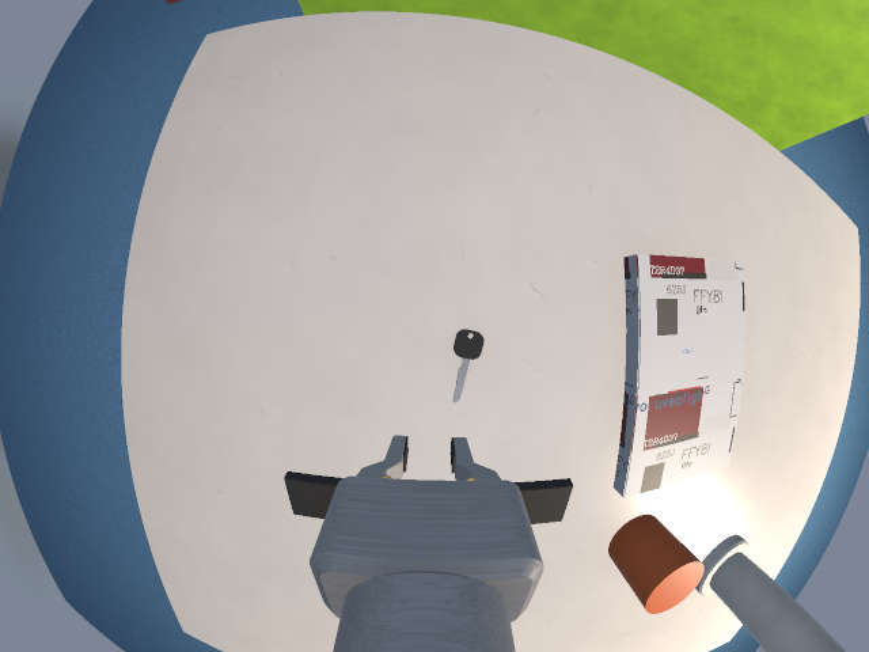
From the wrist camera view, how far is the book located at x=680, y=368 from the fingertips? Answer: about 20.3 cm
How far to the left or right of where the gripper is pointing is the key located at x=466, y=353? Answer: right: 2.5 cm
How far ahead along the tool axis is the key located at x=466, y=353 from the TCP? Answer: about 6.2 cm
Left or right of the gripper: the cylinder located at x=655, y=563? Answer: right
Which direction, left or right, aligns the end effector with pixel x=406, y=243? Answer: left
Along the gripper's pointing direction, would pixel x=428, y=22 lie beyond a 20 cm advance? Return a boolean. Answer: false
